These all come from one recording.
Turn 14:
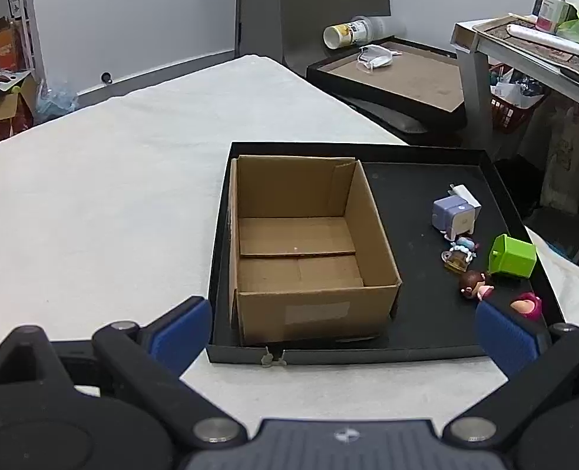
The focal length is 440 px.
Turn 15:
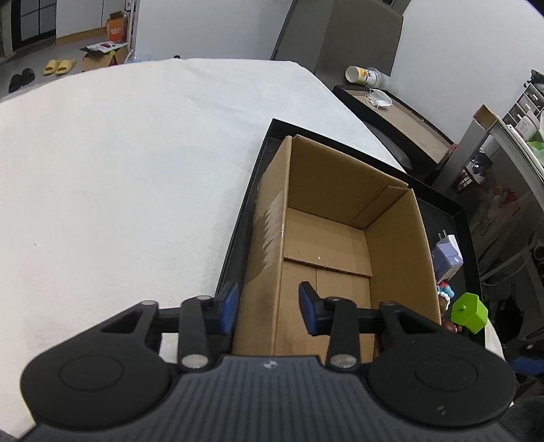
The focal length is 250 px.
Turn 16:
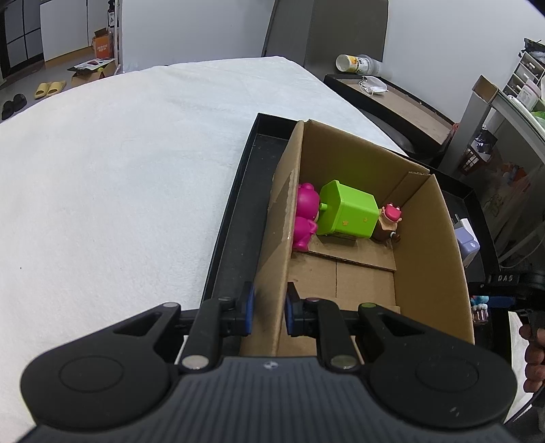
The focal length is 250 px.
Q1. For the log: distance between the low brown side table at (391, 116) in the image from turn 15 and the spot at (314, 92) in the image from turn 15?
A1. 35.1 cm

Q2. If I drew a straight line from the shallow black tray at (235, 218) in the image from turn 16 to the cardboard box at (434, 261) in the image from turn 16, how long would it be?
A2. 20.4 cm

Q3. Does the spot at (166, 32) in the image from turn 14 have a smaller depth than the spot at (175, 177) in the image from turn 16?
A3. No

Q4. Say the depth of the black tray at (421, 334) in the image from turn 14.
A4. 47.9 cm

